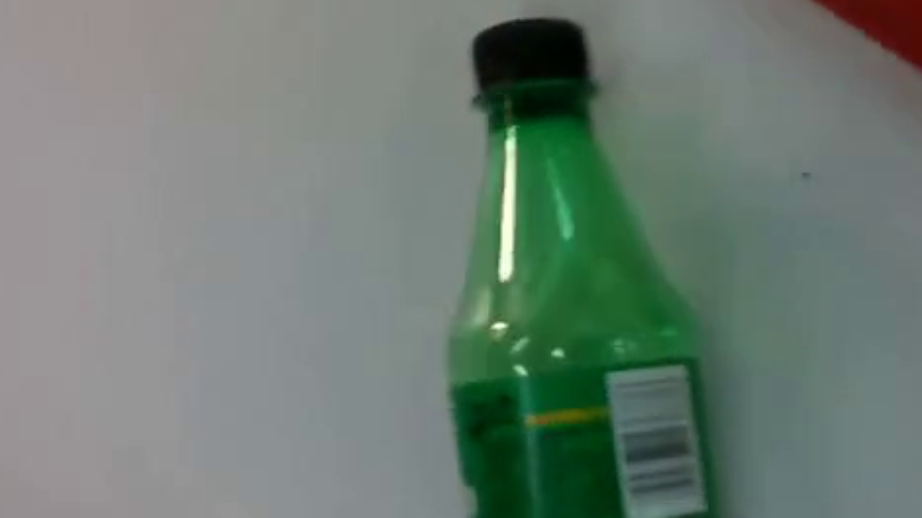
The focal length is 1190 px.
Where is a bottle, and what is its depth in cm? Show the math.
Location: (571, 336)
Edges: (458, 438), (703, 408)
Apparent span = √((703 − 458)² + (438 − 408)²) = 247 px
Actual span ≈ 5.9 cm
Depth = focal length × actual span ÷ apparent span = 1190 × 5.9 ÷ 247 = 28.4 cm
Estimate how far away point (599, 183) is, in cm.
29.4
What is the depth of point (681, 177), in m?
0.33
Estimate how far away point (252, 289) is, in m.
0.34
